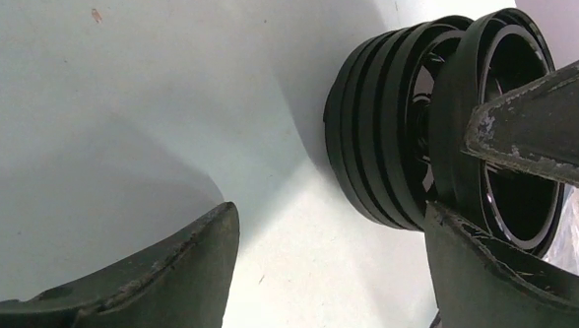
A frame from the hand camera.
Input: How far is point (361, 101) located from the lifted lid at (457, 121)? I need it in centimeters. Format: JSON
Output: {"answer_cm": 4.9}
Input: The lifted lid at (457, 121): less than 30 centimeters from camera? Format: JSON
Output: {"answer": true}
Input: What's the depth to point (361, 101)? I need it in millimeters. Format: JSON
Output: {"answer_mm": 163}
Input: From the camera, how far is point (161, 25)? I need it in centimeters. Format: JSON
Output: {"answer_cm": 13.8}
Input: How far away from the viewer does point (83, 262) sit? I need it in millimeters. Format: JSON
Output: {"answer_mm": 125}
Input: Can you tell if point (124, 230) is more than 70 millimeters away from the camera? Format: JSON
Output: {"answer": true}
